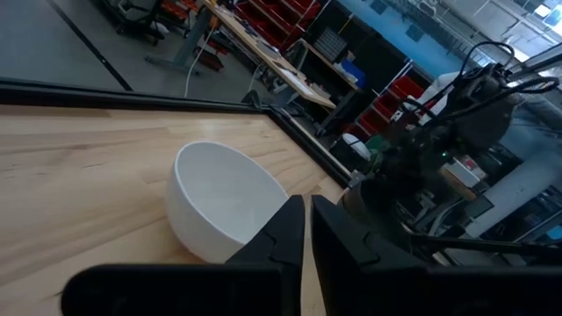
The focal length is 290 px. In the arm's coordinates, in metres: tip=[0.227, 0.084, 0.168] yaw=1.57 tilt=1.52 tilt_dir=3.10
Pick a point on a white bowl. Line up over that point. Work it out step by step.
White bowl: pixel (225, 194)
Going straight down, the gripper lands: below the image
Error right in the image ≈ 0.009 m
Error up in the image ≈ 0.210 m
Image right, in the arm's axes = (cos(yaw), sin(yaw)) = (cos(1.57), sin(1.57)) = (0.001, 1.000)
Image up, in the arm's axes = (-sin(yaw), cos(yaw)) = (-1.000, 0.001)
Move = error right * image right + error up * image up = 0.009 * (0.001, 1.000) + 0.210 * (-1.000, 0.001) = (-0.210, 0.009) m
Goal = tip + move = (0.227, 0.084) + (-0.210, 0.009) = (0.017, 0.093) m
Distance to move = sqrt((-0.210)^2 + 0.009^2) = 0.210 m
Lined up to begin with (within 0.02 m)? 0.210 >= 0.02, so no
